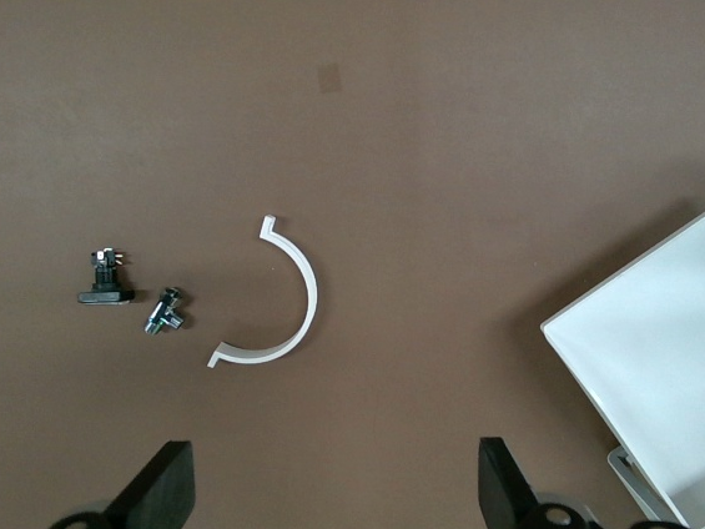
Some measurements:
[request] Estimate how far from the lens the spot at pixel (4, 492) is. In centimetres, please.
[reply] 63.9 centimetres.
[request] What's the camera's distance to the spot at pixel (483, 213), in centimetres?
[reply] 54.8 centimetres.
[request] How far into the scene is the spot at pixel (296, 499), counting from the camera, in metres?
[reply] 0.623 metres.
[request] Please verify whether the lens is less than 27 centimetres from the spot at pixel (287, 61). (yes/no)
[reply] No.
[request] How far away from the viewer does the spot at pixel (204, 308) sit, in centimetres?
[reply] 58.3 centimetres.
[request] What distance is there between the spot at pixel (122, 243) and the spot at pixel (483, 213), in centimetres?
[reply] 42.0 centimetres.
